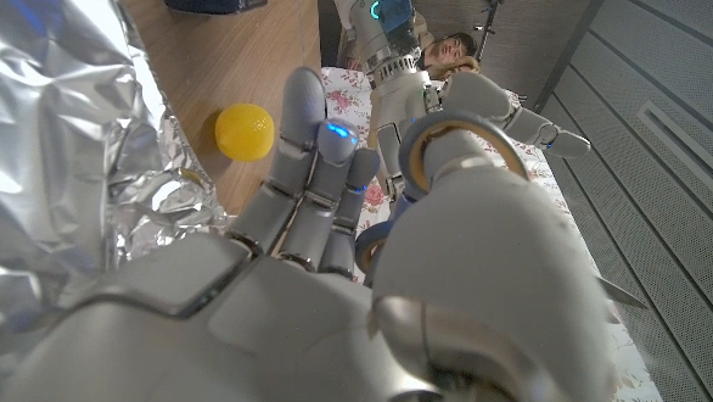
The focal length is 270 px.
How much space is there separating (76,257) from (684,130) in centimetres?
191.6

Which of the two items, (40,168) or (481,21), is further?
(481,21)

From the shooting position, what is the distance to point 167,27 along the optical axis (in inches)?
8.76

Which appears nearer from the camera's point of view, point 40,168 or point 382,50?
point 40,168

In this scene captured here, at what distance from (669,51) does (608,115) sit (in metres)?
0.353

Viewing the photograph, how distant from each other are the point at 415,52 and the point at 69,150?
0.255 metres

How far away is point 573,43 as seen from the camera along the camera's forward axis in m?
1.876

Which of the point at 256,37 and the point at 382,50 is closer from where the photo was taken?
the point at 382,50

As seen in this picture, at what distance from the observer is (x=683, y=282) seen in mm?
1119

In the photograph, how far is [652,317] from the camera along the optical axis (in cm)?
122.2

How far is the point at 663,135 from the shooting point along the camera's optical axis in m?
1.261

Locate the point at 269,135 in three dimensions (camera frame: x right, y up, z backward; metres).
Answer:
(-0.099, 0.068, -0.316)

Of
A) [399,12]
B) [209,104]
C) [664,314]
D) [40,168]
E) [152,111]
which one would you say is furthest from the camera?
[664,314]

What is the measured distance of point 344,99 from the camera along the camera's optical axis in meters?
1.150

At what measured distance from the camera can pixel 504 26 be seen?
1.843 meters

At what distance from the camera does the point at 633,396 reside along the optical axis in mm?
566

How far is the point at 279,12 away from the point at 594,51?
2.172 m

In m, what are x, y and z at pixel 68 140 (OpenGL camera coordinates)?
(-0.102, 0.020, -0.099)

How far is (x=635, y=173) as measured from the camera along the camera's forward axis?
54.17 inches

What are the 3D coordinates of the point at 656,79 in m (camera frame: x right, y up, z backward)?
(1.486, 0.552, -1.322)

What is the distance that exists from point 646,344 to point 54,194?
6.473 ft

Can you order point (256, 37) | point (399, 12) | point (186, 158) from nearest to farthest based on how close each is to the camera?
point (399, 12) → point (186, 158) → point (256, 37)
